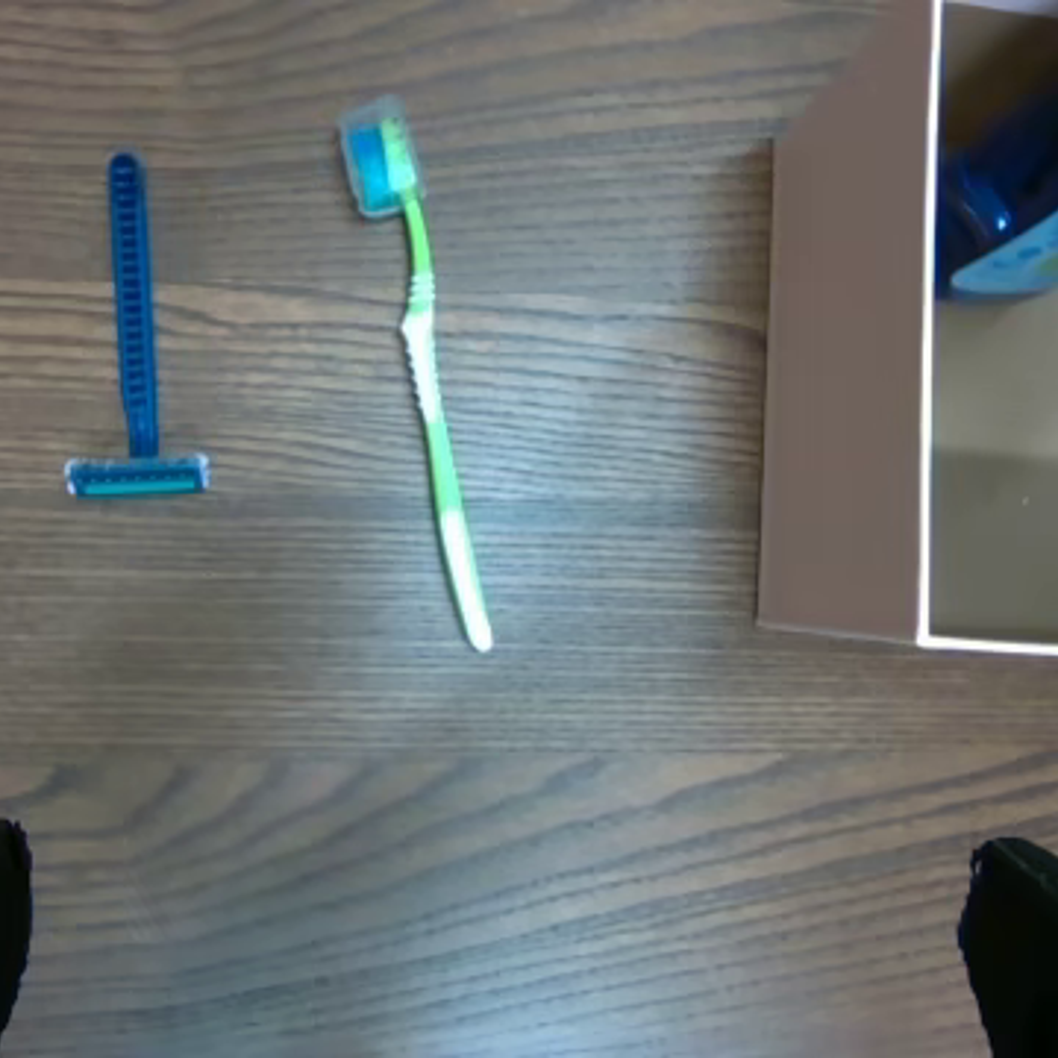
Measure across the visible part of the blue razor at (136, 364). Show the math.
Actual span: about 11.3 cm
Opposite edges: (136, 157), (136, 495)
Apparent span = 495 - 157 = 338 px
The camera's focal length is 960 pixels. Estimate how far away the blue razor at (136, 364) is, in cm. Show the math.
Distance from the camera = focal length * actual span / apparent span = 960 * 11.3 / 338 = 32.1 cm
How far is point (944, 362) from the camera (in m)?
0.36
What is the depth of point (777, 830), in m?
0.34
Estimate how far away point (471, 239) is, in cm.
33.9
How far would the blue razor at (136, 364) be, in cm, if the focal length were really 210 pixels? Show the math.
Distance from the camera = focal length * actual span / apparent span = 210 * 11.3 / 338 = 7.0 cm
